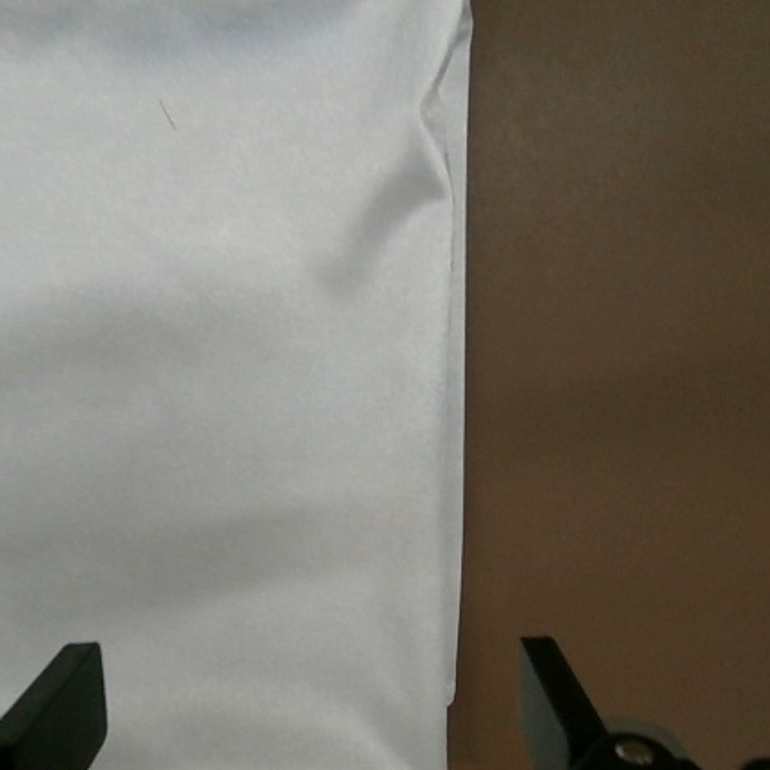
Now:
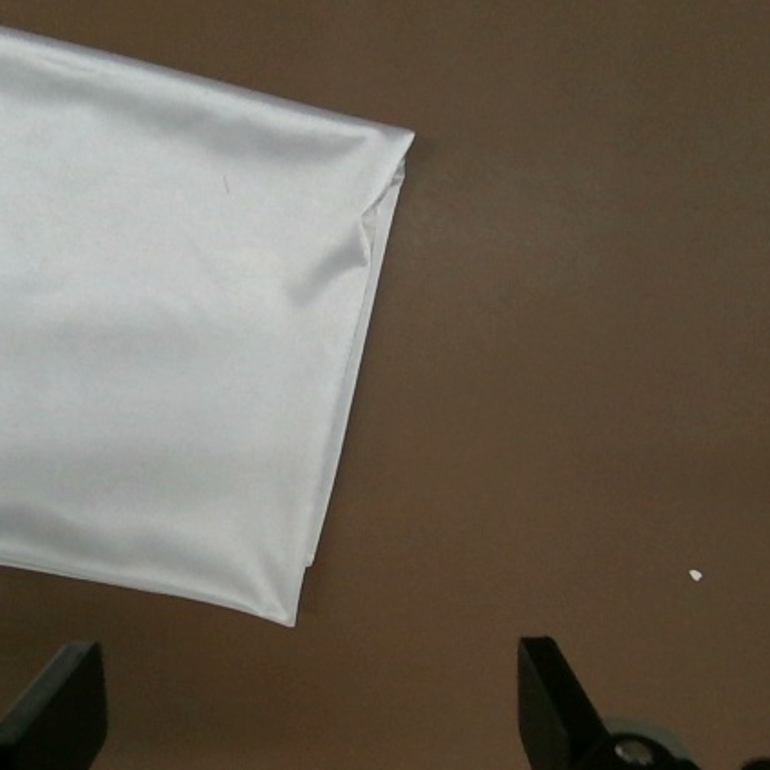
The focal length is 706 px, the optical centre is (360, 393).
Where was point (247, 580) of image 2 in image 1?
[366, 754]
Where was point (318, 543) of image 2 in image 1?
[457, 663]
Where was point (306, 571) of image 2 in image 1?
[448, 711]
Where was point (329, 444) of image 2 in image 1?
[443, 510]
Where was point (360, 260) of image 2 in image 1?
[433, 189]
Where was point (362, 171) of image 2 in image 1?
[400, 23]
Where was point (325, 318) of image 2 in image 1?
[392, 306]
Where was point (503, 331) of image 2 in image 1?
[694, 255]
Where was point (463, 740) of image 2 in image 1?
out of view
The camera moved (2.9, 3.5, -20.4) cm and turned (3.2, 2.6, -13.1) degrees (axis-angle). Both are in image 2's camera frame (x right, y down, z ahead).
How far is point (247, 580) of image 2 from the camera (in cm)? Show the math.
In image 1: (366, 754)
Lens distortion: small
Without the rotation = (366, 754) rotated by (-3.2, -2.6, 13.1) degrees = (244, 794)
Shift in y = 794 - 580 = 214 px
Pixels from centre = 794 - 393 = 401 px
Depth = (focal length · move down - pixels from centre · move ahead) / shift = (706 · 3.5 - 401 · (-20.4)) / 214 = (2471 - (-8180.4)) / 214 = 10651.4 / 214 = 49.8 cm
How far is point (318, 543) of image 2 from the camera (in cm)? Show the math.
In image 1: (457, 663)
Lens distortion: small
Without the rotation = (457, 663) rotated by (-3.2, -2.6, 13.1) degrees = (357, 720)
Shift in y = 720 - 543 = 177 px
Pixels from centre = 720 - 393 = 327 px
Depth = (focal length · move down - pixels from centre · move ahead) / shift = (706 · 3.5 - 327 · (-20.4)) / 177 = (2471 - (-6670.8)) / 177 = 9141.8 / 177 = 51.6 cm
